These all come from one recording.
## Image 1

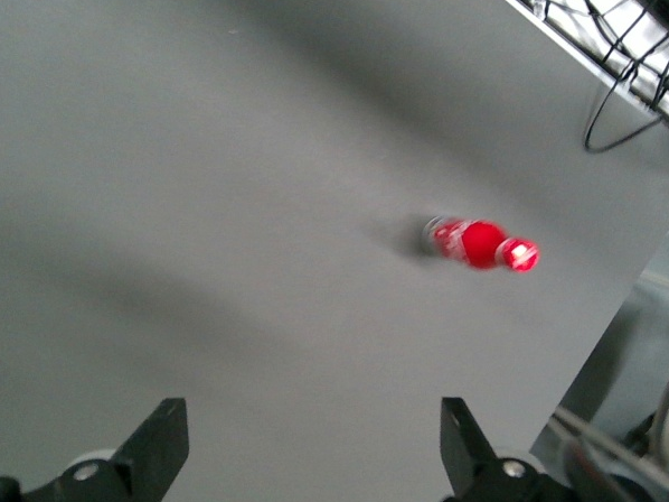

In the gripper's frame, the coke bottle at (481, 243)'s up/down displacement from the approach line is 33mm up.
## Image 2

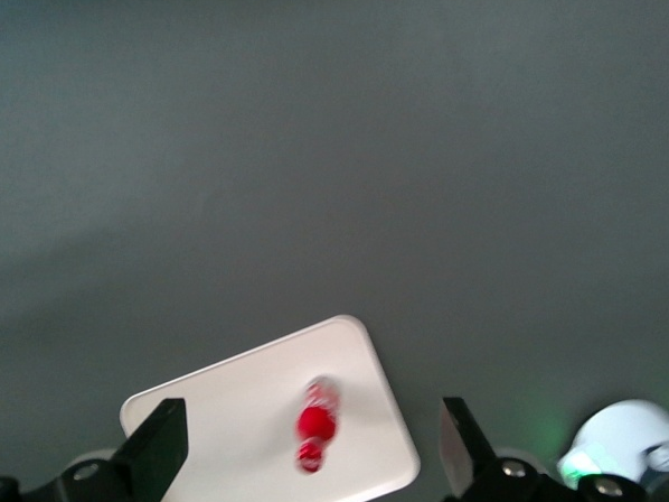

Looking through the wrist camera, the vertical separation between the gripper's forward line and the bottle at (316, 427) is 196mm down.
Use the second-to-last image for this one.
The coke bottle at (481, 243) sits 412mm from the camera.
